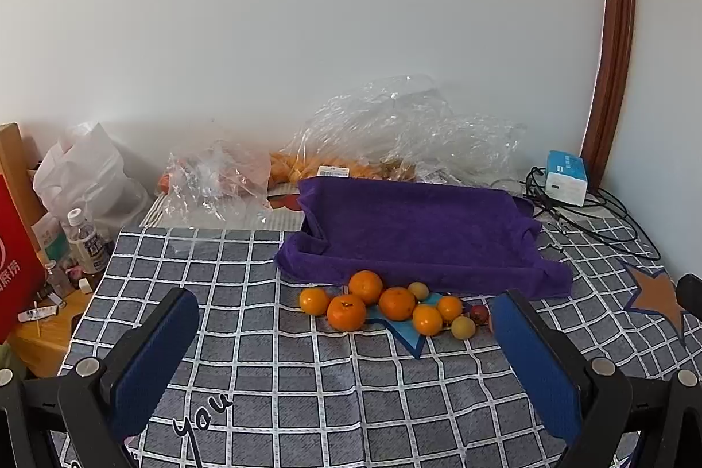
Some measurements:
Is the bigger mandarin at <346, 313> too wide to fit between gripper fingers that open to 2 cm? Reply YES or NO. YES
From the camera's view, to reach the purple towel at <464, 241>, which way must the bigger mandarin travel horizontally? right
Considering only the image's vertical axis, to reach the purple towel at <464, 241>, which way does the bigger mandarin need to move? up
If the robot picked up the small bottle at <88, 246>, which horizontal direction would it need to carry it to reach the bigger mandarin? right
